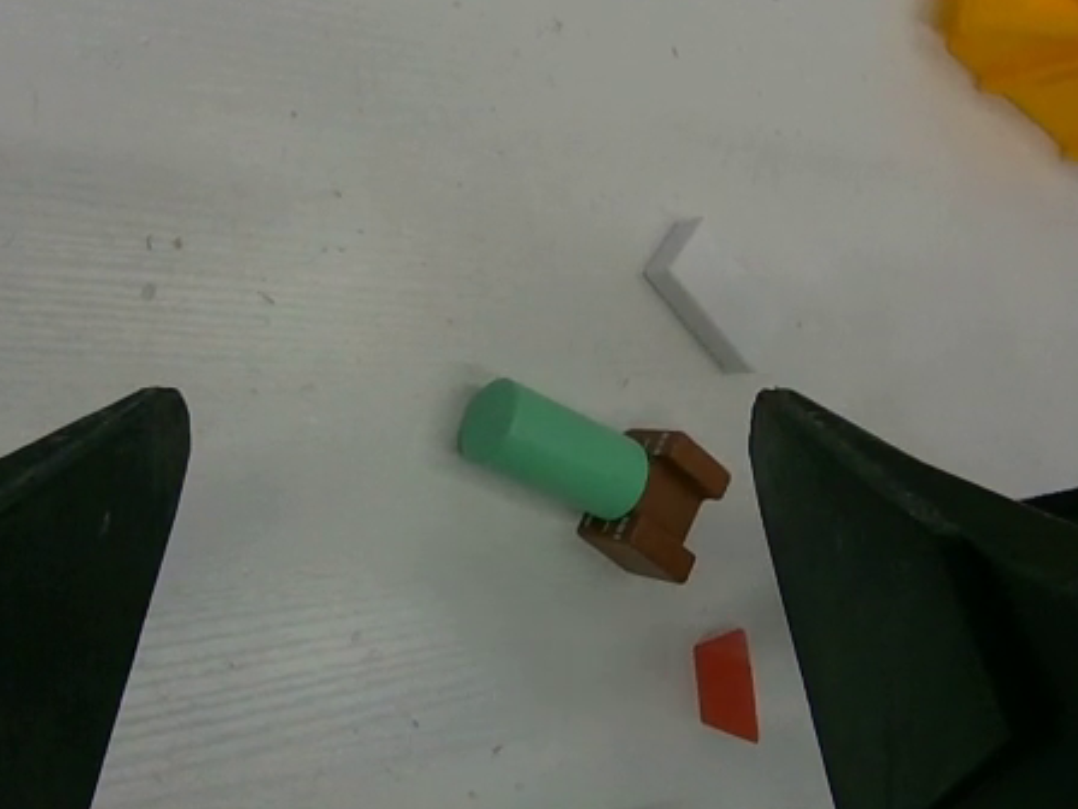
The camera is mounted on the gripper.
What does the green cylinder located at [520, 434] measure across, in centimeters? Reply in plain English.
Edge to edge, the green cylinder located at [520, 434] spans 2.7 cm.
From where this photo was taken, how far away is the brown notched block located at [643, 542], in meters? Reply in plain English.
Along the camera's viewing axis, the brown notched block located at [643, 542] is 0.313 m out.
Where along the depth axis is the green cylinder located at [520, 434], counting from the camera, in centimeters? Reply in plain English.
The estimated depth of the green cylinder located at [520, 434] from the camera is 29.1 cm.
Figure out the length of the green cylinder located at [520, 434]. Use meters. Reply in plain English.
Tip to tip, the green cylinder located at [520, 434] measures about 0.066 m.
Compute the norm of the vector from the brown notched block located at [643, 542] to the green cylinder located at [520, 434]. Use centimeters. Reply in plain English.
Measured point to point, the brown notched block located at [643, 542] and the green cylinder located at [520, 434] are 6.1 cm apart.
